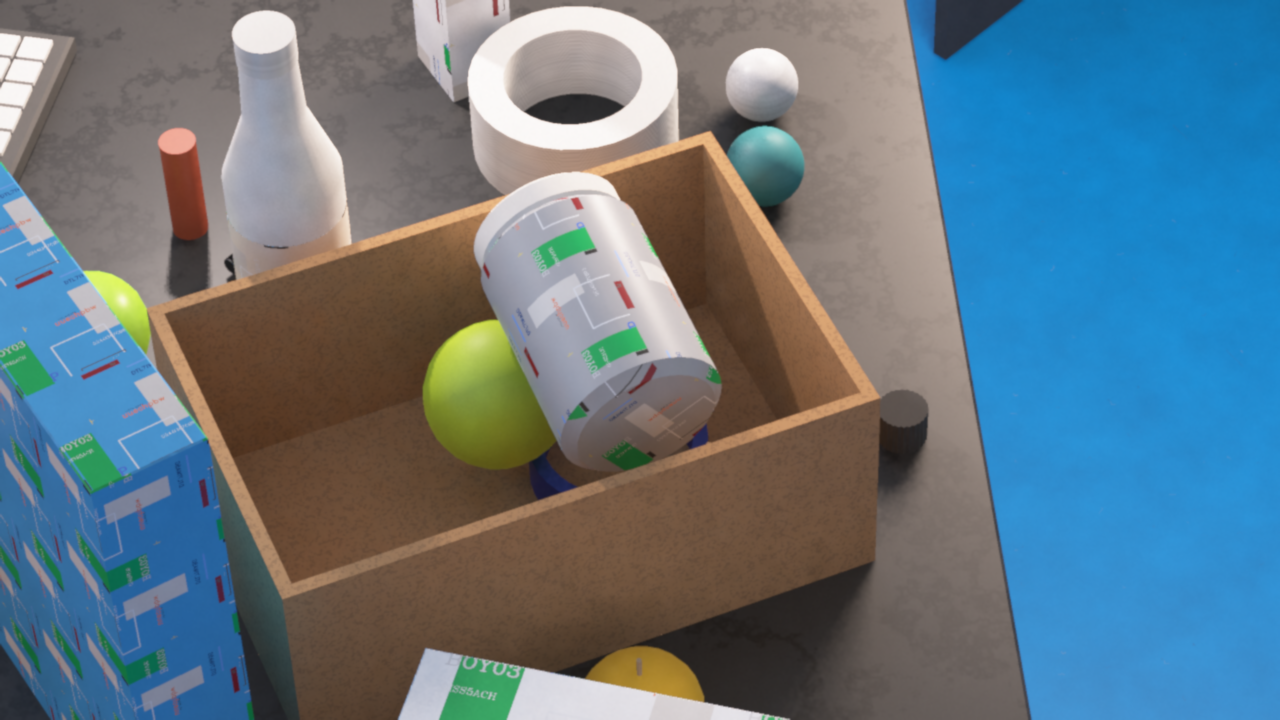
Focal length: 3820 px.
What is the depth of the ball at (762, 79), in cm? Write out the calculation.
Physical size: about 3.9 cm
Endpoints: (762, 49), (762, 121)
Size in pixels = 121 - 49 = 72 px
Depth = focal length * physical size / size in pixels = 3820 * 3.9 / 72 = 206.9 cm
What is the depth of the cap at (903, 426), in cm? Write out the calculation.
Physical size: about 3.2 cm
Endpoints: (902, 453), (905, 390)
Size in pixels = sqrt((905 - 902)^2 + (453 - 390)^2) = 63 px
Depth = focal length * physical size / size in pixels = 3820 * 3.2 / 63 = 194.0 cm
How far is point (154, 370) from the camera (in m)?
1.599
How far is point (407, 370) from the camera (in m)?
1.956
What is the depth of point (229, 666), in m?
1.678
